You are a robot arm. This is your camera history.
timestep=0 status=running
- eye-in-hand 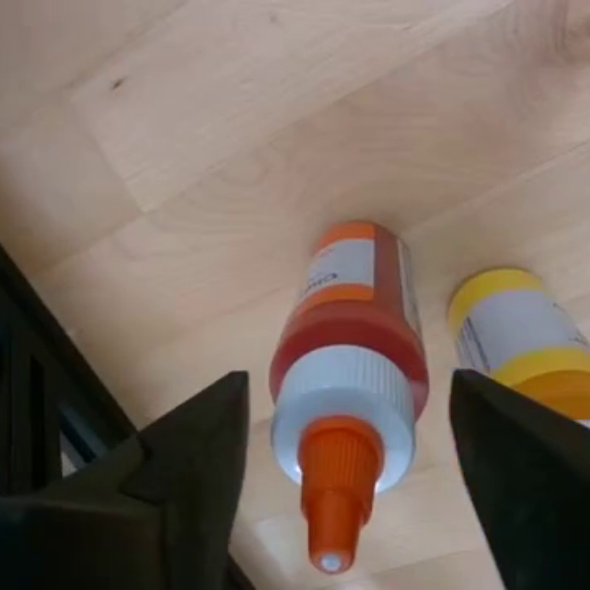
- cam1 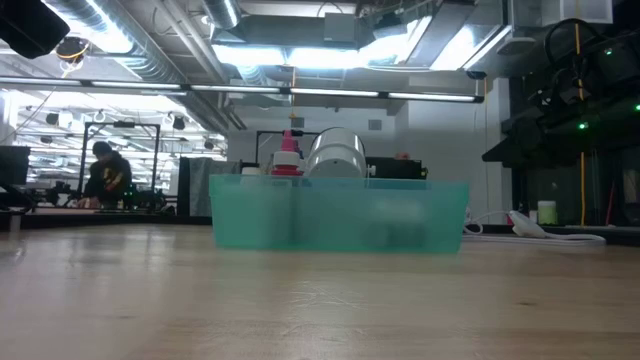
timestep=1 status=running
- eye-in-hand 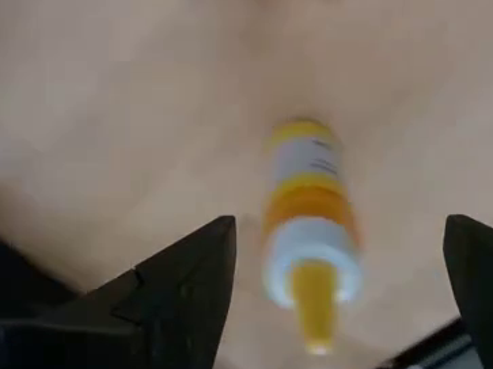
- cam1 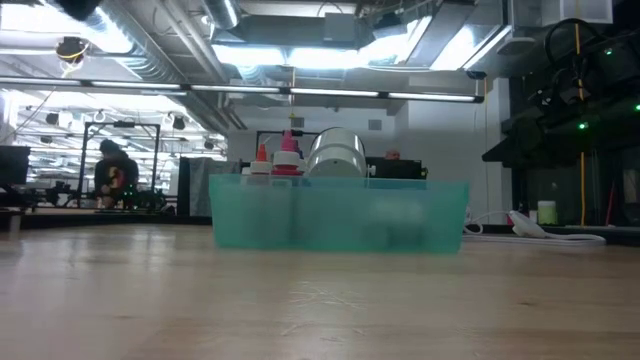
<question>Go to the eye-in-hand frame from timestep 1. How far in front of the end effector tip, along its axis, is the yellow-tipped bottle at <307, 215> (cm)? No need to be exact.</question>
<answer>Approximately 3 centimeters</answer>
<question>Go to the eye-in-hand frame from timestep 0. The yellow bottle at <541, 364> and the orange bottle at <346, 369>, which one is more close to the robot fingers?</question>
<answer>The orange bottle</answer>
